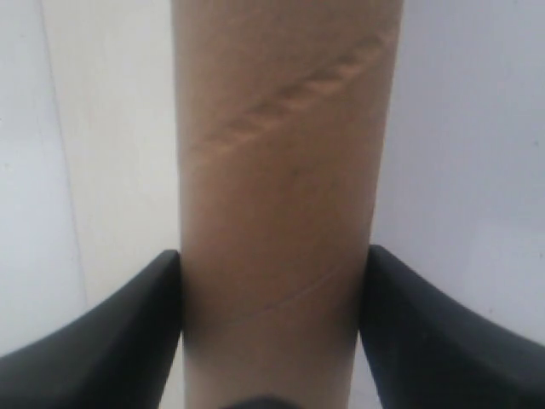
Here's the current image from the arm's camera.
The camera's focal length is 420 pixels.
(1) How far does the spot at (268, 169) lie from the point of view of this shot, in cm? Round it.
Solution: Approx. 8 cm
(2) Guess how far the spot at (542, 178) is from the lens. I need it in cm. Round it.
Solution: Approx. 12 cm
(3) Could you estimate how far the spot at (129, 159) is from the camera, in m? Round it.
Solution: Approx. 0.30 m
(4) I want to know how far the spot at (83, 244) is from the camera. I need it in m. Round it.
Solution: Approx. 0.40 m
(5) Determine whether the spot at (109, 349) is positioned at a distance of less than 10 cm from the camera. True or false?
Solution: True
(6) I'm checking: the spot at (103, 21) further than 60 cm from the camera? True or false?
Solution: False
